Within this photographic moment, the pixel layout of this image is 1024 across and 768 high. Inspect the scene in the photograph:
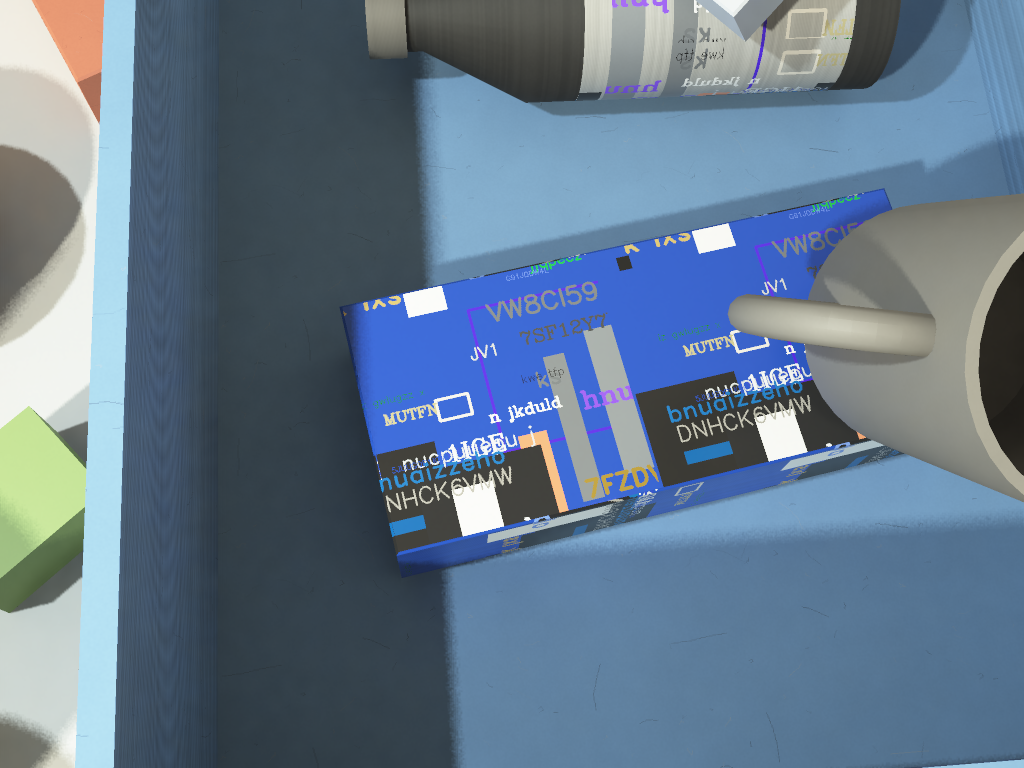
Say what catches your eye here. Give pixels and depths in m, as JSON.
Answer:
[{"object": "box", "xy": [597, 387], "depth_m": 0.367}]

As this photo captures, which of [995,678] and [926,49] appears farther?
[926,49]

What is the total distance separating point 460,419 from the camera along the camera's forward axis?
1.187 feet

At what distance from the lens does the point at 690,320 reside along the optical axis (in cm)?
37.6

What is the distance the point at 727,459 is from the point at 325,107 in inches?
7.72

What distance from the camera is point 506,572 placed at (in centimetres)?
38.6

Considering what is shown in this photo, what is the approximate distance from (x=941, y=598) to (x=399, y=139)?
24.3 cm

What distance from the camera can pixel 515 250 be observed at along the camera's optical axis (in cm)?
42.3

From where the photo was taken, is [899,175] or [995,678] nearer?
[995,678]

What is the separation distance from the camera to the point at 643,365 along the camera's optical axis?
1.214 feet

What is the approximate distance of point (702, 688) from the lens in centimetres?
37.7

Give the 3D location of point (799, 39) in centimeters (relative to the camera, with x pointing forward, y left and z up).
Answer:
(40.0, -9.5, 11.4)

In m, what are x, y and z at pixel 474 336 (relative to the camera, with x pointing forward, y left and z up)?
(0.371, 0.012, 0.015)

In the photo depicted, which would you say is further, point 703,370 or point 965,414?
point 703,370

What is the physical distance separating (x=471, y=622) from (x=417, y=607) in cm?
1.8

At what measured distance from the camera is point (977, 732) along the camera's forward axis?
1.235 ft

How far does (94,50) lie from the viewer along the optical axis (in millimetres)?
410
